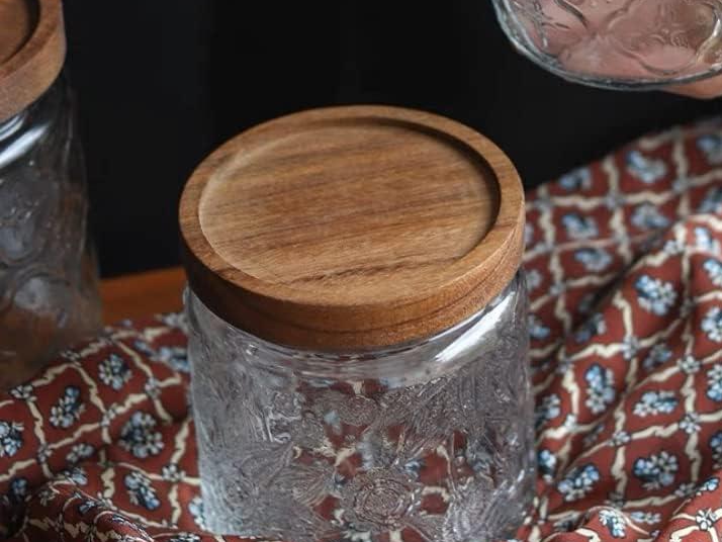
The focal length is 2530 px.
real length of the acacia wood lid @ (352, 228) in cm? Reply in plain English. Measured along its longest side, the acacia wood lid @ (352, 228) is about 9.5cm.
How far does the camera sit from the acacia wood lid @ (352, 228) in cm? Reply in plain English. From the lens, the acacia wood lid @ (352, 228) is about 71.4cm away.
